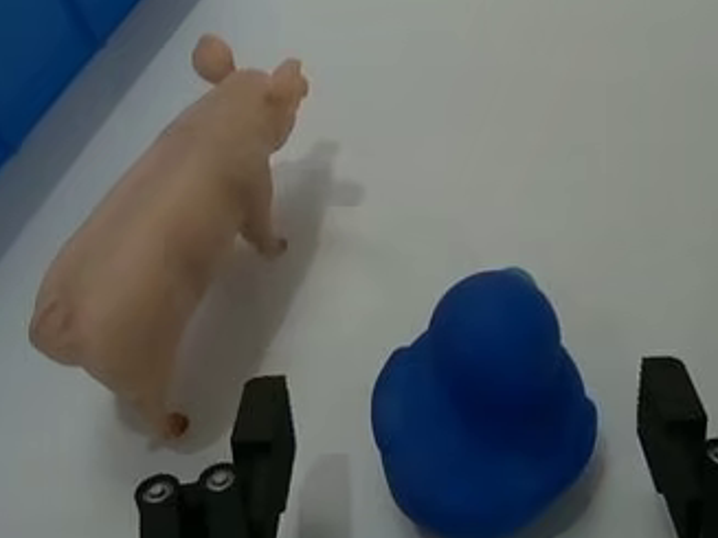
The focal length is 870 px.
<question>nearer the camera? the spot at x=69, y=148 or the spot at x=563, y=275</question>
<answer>The spot at x=563, y=275</answer>
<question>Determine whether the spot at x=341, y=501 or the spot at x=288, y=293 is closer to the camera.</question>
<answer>The spot at x=341, y=501</answer>
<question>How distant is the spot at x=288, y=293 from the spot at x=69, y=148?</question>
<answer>0.088 m</answer>
